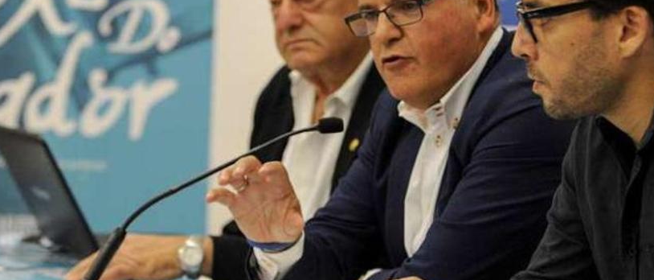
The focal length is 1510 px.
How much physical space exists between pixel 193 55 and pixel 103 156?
0.43 metres

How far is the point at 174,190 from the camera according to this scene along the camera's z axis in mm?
2501

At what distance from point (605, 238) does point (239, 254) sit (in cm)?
130

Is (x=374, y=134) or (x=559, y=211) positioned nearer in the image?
(x=559, y=211)

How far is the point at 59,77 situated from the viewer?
15.5 feet

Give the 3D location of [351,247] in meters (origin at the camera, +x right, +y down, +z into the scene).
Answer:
(0.05, 0.21, 2.95)

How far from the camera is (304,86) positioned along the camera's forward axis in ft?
12.4

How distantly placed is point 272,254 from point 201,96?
206 cm

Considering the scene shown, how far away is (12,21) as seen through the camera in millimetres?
4720

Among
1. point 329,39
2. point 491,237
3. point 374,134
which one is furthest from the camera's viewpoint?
point 329,39

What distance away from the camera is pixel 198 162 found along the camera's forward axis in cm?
477

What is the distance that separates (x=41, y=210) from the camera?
11.6ft

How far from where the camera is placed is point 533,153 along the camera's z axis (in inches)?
101

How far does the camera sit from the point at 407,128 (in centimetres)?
292

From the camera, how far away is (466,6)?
2770mm

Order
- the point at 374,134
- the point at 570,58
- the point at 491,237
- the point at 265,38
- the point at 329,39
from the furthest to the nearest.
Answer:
the point at 265,38
the point at 329,39
the point at 374,134
the point at 491,237
the point at 570,58

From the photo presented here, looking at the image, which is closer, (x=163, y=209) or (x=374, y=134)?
(x=374, y=134)

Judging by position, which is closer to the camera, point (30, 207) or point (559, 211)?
point (559, 211)

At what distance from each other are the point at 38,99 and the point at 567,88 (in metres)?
3.01

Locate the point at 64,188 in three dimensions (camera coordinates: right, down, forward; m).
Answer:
(-0.54, 0.10, 3.07)

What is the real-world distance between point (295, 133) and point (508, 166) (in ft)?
1.21

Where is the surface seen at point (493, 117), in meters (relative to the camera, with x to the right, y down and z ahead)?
(0.29, -0.04, 2.62)

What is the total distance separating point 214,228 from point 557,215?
8.70ft
